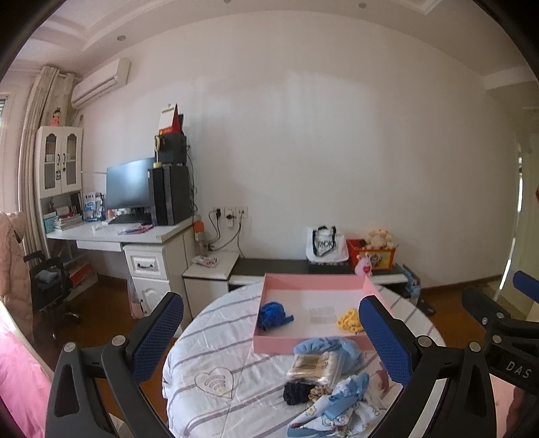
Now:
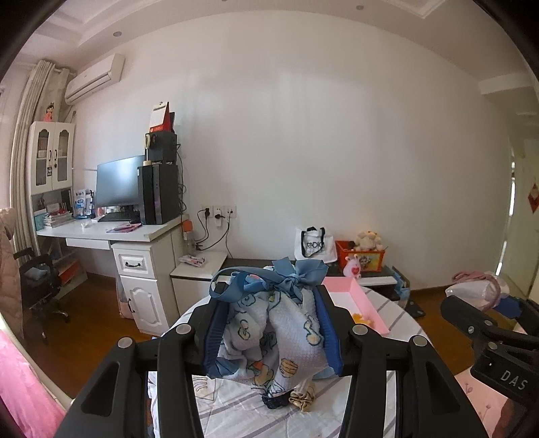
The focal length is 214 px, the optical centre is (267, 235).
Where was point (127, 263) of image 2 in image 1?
[139, 264]
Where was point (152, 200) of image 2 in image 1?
[163, 202]
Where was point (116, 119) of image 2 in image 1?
[124, 122]
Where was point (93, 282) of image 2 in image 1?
[104, 283]
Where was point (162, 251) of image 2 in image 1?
[174, 252]
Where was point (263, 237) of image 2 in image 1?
[278, 239]
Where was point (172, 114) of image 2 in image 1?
[181, 116]
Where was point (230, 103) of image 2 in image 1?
[240, 103]
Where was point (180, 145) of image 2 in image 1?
[190, 147]
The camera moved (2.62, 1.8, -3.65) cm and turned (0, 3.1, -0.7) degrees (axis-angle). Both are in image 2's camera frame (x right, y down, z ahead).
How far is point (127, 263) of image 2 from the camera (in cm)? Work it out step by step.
Match in image 1: (139, 264)
Lens distortion: too large to triangulate
Depth by eye ≈ 123.2 cm
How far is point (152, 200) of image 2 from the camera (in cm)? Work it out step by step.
Match in image 1: (163, 202)
Lens distortion: too large to triangulate
Depth by eye ≈ 136.6 cm
